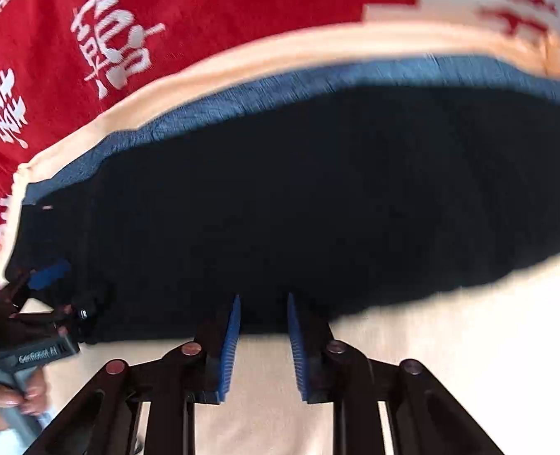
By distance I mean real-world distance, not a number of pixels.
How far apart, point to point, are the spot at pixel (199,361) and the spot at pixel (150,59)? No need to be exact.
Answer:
274mm.
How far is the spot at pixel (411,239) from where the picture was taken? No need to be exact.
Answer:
130mm.
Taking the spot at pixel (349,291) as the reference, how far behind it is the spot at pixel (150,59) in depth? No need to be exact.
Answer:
65mm.
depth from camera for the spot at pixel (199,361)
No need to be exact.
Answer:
72mm.
